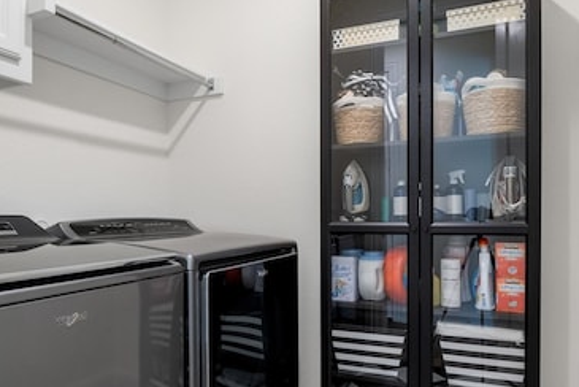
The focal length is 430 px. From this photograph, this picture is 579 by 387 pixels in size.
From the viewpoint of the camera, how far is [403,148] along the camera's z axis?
1.75 meters

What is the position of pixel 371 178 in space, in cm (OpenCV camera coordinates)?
(36, -6, 183)

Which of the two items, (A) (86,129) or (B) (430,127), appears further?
(A) (86,129)

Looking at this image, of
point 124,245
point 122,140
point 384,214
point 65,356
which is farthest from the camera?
point 122,140

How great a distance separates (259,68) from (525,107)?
127cm

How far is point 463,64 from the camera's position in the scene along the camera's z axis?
1657 millimetres

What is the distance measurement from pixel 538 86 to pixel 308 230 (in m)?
1.12

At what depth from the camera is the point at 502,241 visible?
1.55m

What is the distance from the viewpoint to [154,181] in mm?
2320

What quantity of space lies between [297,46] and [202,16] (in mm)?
623

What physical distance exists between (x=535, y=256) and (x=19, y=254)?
1538mm

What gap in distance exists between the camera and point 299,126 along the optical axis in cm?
209

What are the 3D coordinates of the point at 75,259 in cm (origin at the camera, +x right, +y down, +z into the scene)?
(-51, 16, 104)

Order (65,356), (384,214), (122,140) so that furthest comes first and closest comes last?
(122,140), (384,214), (65,356)

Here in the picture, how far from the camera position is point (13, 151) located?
1646mm

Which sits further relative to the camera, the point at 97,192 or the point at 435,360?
the point at 97,192

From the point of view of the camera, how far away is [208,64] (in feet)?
7.64

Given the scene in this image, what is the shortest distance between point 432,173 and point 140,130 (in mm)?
1492

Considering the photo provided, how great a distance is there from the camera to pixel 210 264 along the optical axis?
1299mm

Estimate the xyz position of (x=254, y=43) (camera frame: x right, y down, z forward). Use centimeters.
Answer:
(-17, -77, 221)

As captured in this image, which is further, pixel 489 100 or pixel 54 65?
pixel 54 65

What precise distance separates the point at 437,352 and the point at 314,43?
1481mm

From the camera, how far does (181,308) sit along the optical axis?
48.2 inches
